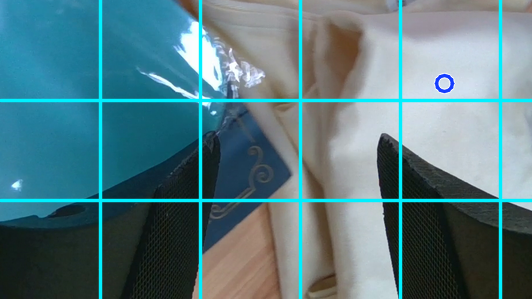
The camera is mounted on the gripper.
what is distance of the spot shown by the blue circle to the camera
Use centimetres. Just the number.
18.7
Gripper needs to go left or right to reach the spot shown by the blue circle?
right
